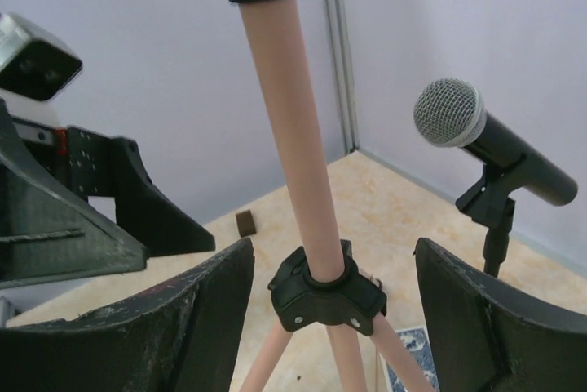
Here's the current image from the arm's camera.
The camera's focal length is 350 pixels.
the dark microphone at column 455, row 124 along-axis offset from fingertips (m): 0.121
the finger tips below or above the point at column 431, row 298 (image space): above
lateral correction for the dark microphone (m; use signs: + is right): +0.083
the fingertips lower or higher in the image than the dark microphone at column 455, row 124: lower
